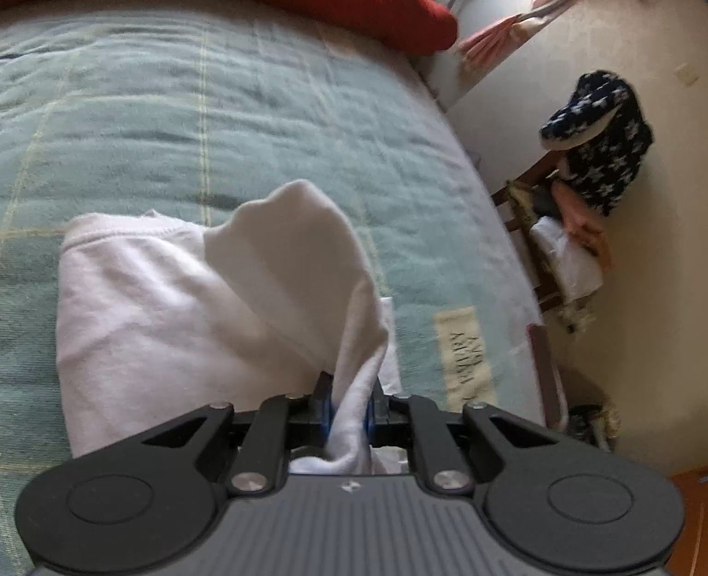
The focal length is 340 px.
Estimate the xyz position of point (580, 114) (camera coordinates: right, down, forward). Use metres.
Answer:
(0.648, -0.501, 0.715)

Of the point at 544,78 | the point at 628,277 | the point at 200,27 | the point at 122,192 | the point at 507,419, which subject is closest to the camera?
the point at 507,419

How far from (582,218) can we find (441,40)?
24.57 inches

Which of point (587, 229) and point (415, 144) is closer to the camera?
point (415, 144)

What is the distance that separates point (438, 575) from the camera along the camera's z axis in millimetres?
36

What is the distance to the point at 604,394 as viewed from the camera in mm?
1096

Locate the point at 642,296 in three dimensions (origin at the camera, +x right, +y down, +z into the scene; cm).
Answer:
(108.2, 2.7, 92.9)

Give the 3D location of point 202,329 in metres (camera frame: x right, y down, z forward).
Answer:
(-0.081, 0.022, 0.169)

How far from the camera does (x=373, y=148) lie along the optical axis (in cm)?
39.6

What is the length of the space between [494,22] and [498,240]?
175.5cm

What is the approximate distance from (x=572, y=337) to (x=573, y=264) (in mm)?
564

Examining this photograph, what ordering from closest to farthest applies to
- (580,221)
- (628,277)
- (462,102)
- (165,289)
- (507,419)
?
(507,419)
(165,289)
(580,221)
(628,277)
(462,102)

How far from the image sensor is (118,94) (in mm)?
223

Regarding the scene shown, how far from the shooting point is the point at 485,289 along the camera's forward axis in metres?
0.411

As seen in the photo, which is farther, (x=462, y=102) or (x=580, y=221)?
(x=462, y=102)

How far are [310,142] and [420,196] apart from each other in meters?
0.153

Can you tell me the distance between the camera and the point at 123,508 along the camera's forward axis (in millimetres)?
42

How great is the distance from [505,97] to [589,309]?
105.1cm

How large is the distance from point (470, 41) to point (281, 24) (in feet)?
5.203

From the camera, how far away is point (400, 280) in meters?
0.328

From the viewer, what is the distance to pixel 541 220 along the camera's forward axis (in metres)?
0.862

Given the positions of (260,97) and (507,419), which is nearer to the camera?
(507,419)

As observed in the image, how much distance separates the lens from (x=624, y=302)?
39.28 inches
